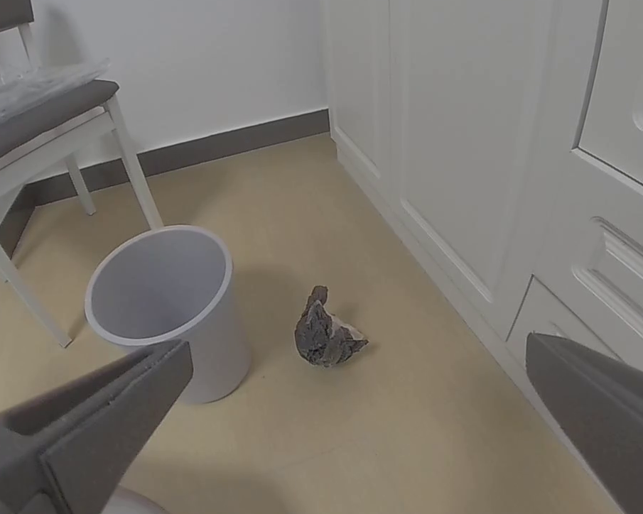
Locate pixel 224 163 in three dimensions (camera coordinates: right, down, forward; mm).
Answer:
(-335, -308, 1215)

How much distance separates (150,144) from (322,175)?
0.586 meters

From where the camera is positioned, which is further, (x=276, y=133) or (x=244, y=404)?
(x=276, y=133)

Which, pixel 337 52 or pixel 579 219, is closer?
pixel 579 219

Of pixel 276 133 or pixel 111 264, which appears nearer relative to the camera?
pixel 111 264

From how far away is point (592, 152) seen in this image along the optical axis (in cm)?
28.4

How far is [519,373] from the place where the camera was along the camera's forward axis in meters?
0.564

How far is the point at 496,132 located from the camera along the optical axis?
40.8 centimetres

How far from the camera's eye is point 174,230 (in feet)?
1.978

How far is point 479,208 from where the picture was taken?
506 mm

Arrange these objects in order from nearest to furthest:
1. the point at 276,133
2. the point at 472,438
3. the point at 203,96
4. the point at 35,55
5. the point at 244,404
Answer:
1. the point at 472,438
2. the point at 244,404
3. the point at 35,55
4. the point at 203,96
5. the point at 276,133

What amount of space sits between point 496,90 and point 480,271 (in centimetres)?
29.1

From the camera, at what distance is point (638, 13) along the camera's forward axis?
0.178m

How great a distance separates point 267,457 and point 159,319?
0.313 meters

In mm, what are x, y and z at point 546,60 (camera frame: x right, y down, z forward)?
(225, -184, 287)

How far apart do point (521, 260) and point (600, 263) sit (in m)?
0.133

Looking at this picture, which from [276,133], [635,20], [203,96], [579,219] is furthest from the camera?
[276,133]

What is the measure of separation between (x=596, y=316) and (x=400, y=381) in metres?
0.362

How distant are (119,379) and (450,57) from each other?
0.509 meters

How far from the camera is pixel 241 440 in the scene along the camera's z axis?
59.1cm

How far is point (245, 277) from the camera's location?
2.761 feet

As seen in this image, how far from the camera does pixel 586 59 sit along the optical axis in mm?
244

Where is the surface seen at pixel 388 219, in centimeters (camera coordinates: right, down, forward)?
(16.6, -9.0, 89.9)
